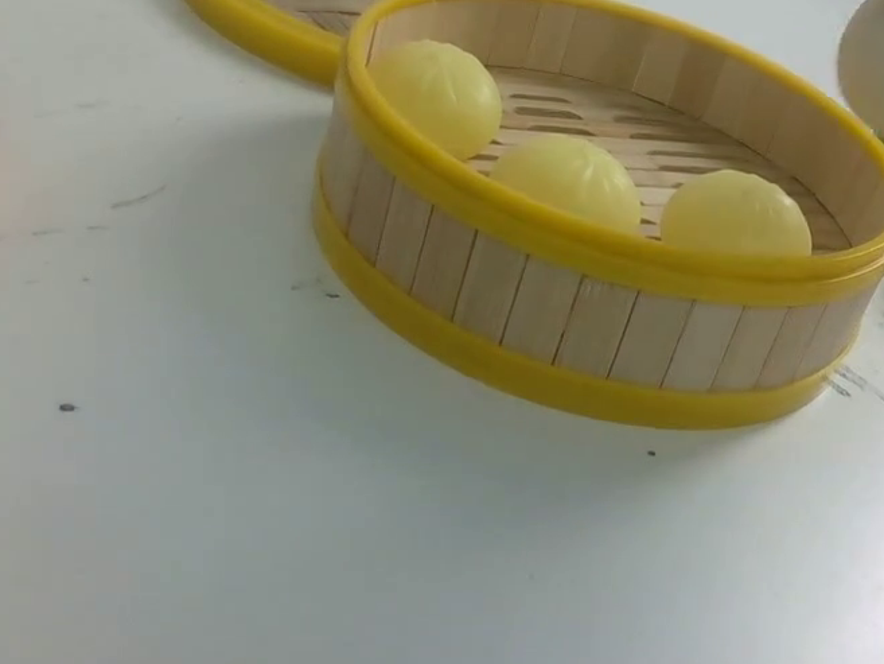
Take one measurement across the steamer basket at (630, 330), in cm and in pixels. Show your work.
Actual span ≈ 19.8 cm
Opposite edges: (329, 125), (872, 293)
Span in the image = √((872 − 329)² + (293 − 125)²) = 568 px
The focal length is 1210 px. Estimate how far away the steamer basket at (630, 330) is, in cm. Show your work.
Distance from the camera = focal length × actual span / span in the image = 1210 × 19.8 / 568 = 42.2 cm
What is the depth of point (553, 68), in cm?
55.7
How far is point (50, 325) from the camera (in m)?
0.37
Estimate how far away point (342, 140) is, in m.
0.42
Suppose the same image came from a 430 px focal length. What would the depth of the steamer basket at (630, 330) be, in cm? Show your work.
Distance from the camera = focal length × actual span / span in the image = 430 × 19.8 / 568 = 15.0 cm
